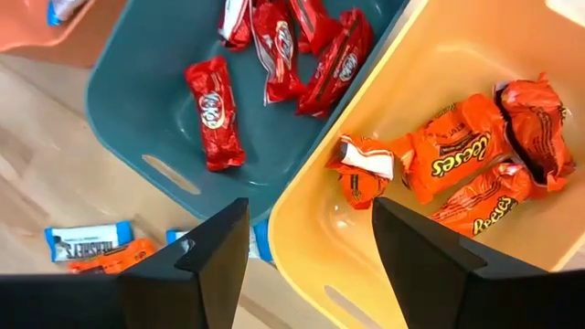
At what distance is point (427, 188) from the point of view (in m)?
0.19

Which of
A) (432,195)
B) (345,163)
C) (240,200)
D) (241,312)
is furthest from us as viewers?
(241,312)

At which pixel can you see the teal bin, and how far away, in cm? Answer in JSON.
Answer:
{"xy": [138, 101], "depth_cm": 21.5}

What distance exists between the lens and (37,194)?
0.29 m

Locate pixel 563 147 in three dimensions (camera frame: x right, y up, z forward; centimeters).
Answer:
(16.3, 0.9, 17.5)

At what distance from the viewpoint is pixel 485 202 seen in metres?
0.19

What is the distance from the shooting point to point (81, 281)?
0.108ft

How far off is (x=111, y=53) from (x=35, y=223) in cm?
21.8

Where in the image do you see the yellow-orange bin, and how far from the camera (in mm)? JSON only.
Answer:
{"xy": [302, 229], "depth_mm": 195}

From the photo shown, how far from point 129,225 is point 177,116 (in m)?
0.11

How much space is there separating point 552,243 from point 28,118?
43.9cm

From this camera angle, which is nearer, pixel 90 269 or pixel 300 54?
pixel 300 54

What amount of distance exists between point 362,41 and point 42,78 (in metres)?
0.31

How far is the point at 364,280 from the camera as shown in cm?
20.5

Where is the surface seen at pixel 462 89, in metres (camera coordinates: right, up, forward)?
(0.120, 0.052, 0.206)

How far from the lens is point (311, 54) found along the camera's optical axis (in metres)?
0.22

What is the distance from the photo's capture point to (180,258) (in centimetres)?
6.2

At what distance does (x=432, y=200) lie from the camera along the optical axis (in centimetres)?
20.8

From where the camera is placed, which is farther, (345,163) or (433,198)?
(433,198)
